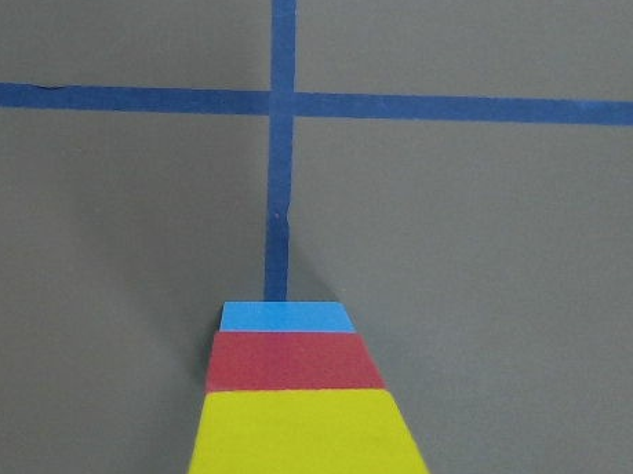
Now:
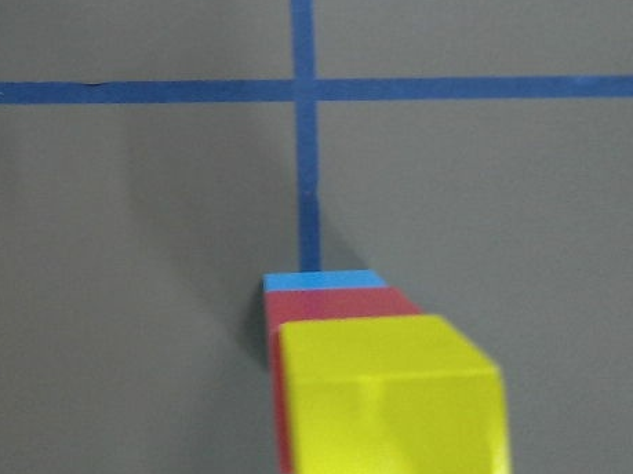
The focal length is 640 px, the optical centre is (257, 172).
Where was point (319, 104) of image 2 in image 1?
[296, 119]
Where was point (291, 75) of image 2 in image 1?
[268, 86]
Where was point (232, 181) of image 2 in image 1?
[198, 198]
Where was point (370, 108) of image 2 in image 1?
[352, 126]
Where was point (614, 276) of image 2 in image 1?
[607, 320]
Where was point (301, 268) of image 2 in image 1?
[265, 295]
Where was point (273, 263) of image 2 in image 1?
[236, 287]
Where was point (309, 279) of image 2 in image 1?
[270, 311]
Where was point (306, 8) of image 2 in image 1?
[287, 14]
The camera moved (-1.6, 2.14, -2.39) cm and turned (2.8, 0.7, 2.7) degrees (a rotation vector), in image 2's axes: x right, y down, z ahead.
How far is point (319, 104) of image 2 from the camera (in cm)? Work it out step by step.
Match in image 1: (296, 119)
Lens distortion: small
Without the rotation = (296, 119) rotated by (-2.8, -0.7, -2.7) degrees = (286, 149)
Disparity in y = 149 - 104 = 45 px
Pixels from centre = 149 - 172 = -23 px
Depth = (focal length × move down - pixels from centre × move ahead) / disparity = (640 × 2.14 - (-23) × (-2.39)) / 45 = (1369.6 - 54.97) / 45 = 1314.63 / 45 = 29.2 cm
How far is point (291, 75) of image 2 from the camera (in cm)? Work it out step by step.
Match in image 1: (268, 86)
Lens distortion: small
Without the rotation = (268, 86) rotated by (-2.8, -0.7, -2.7) degrees = (257, 117)
Disparity in y = 117 - 75 = 42 px
Pixels from centre = 117 - 172 = -55 px
Depth = (focal length × move down - pixels from centre × move ahead) / disparity = (640 × 2.14 - (-55) × (-2.39)) / 42 = (1369.6 - 131.45) / 42 = 1238.15 / 42 = 29.5 cm
